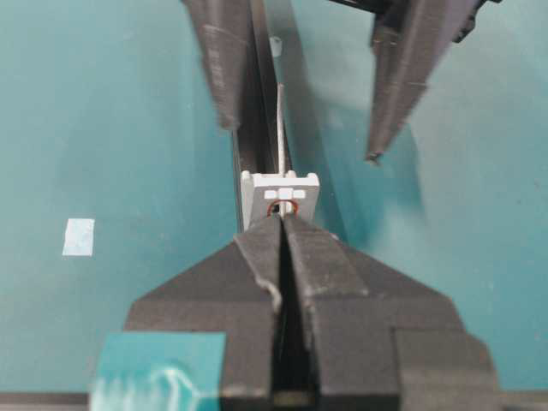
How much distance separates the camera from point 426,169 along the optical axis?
0.27 m

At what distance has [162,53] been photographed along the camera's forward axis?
308 millimetres

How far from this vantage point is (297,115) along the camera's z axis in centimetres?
28.5

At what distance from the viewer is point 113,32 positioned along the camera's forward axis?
12.47 inches

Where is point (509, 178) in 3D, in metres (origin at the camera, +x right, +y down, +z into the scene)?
(0.116, -0.017, 0.270)

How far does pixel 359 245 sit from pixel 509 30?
0.718 feet

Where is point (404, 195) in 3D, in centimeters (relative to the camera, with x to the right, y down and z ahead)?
(6.1, -0.8, 25.5)

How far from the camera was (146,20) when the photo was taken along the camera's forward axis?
32.8 cm

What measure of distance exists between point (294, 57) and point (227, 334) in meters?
0.26

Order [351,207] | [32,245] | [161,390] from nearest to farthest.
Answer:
[161,390] → [32,245] → [351,207]

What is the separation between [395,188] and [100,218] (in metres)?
0.13

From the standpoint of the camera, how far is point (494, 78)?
1.064ft

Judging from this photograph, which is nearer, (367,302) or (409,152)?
(367,302)

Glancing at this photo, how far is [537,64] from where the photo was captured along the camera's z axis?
1.110 feet

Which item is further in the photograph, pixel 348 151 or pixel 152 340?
pixel 348 151

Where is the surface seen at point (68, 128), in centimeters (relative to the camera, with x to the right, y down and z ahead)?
(-9.5, -4.0, 26.3)

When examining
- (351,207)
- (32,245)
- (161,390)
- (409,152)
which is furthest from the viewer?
(409,152)

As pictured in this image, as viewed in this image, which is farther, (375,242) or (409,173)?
(409,173)

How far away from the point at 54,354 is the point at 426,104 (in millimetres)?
221

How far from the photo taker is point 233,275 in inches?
3.87

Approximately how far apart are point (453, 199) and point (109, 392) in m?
0.22

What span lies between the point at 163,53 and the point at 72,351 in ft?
0.59

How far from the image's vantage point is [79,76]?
28.8 centimetres
